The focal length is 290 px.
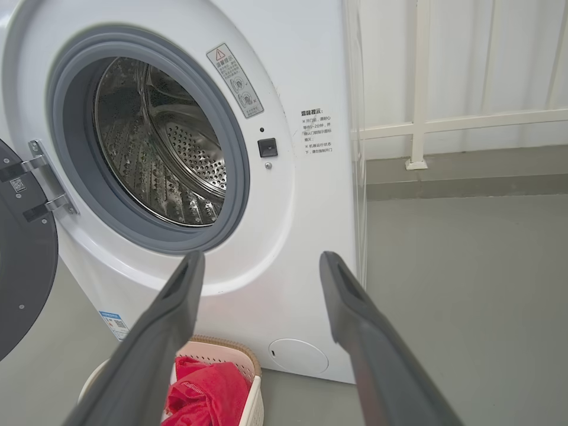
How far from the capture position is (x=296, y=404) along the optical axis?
1.579ft

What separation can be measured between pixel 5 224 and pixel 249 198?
359 millimetres

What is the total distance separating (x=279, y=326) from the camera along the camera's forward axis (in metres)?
0.447

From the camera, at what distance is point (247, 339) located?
0.486m

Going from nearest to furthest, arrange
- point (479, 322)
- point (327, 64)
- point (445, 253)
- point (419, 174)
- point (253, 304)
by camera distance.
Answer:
point (327, 64)
point (253, 304)
point (479, 322)
point (445, 253)
point (419, 174)

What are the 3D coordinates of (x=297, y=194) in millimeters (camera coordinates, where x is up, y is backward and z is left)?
(19, -327, -16)

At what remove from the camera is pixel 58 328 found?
28.71 inches

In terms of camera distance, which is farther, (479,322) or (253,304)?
(479,322)

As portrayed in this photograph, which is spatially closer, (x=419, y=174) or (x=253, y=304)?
(x=253, y=304)

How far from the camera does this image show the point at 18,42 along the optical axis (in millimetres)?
315

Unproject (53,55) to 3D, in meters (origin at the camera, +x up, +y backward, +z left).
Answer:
(0.197, -0.322, 0.285)

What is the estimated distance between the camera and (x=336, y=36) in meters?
0.246

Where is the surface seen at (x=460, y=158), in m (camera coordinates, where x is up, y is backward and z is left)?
(0.189, -1.071, -0.619)

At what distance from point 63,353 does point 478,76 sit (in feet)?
4.547

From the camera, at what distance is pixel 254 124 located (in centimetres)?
31.4

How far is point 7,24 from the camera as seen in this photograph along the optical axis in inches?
11.52

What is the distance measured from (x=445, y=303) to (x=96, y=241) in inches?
27.53

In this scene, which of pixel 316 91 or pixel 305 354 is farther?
pixel 305 354

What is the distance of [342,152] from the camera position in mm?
293

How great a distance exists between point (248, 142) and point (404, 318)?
0.500 meters

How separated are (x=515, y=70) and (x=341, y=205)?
3.037 ft

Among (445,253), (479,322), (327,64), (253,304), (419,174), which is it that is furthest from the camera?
(419,174)

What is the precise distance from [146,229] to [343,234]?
325mm
